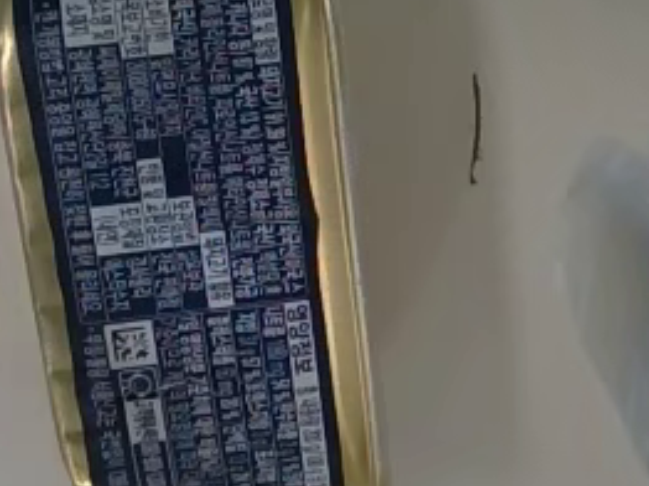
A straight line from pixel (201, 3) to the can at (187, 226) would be 32 millimeters long.
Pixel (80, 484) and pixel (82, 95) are 61 millimeters apart.
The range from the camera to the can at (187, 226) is 143 millimeters.
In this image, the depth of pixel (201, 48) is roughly 138 millimeters.
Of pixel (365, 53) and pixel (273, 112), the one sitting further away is pixel (365, 53).
